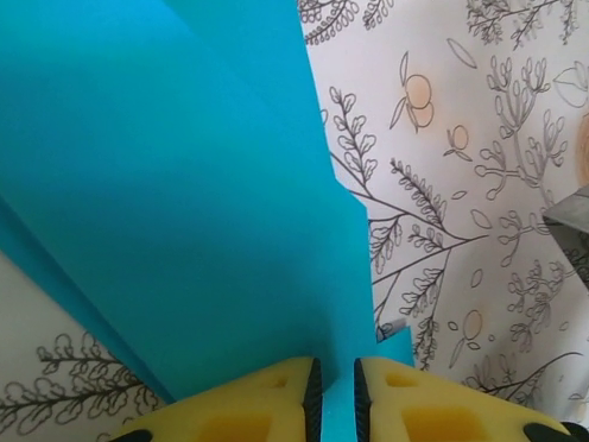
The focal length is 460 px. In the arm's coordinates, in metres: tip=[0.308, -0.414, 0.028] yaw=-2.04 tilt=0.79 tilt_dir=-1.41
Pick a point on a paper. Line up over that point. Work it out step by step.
Paper: at (159, 159)
Where the gripper would land: (323, 370)
Gap right in the image ≈ -0.034 m
Gap up in the image ≈ 0.042 m
Image right, in the arm's axes = (cos(yaw), sin(yaw)) = (cos(-2.04), sin(-2.04)) = (-0.452, -0.892)
Image up, in the arm's axes = (-sin(yaw), cos(yaw)) = (0.892, -0.452)
Move = gap right × image right + gap up × image up = -0.034 × (-0.452, -0.892) + 0.042 × (0.892, -0.452) = (0.053, 0.011) m
Target = tip + move = (0.308, -0.414) + (0.053, 0.011) = (0.361, -0.403) m
Length of the move = √(0.053² + 0.011²) = 0.054 m
Lined up already (within 0.02 m)? 0.054 ≥ 0.02, so no
